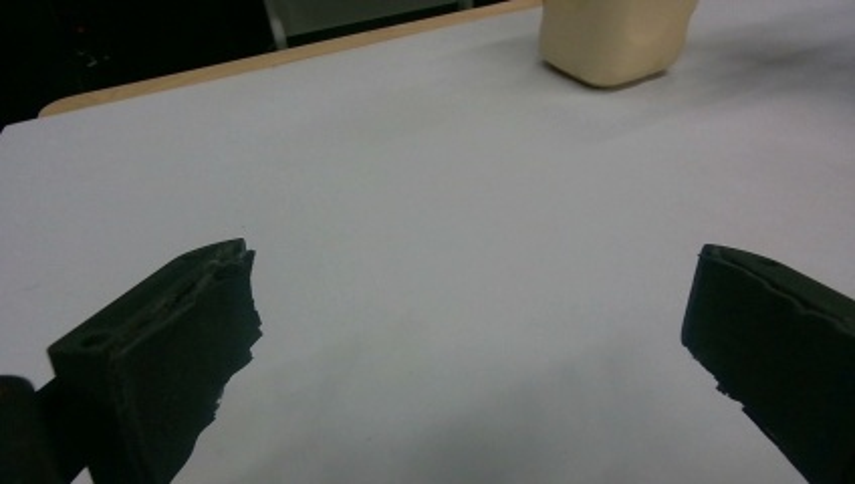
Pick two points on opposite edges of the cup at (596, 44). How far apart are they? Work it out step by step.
True span ≈ 9.7 cm
Edges: (539, 44), (682, 44)
Span in the image = 682 − 539 = 143 px
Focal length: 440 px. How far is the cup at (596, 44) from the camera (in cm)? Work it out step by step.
Distance = focal length × true span ÷ span in the image = 440 × 9.7 ÷ 143 = 29.8 cm
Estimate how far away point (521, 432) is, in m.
0.14
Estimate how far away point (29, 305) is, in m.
0.19
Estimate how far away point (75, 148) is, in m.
0.29
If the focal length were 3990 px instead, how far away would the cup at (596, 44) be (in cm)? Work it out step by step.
Distance = focal length × true span ÷ span in the image = 3990 × 9.7 ÷ 143 = 270.7 cm
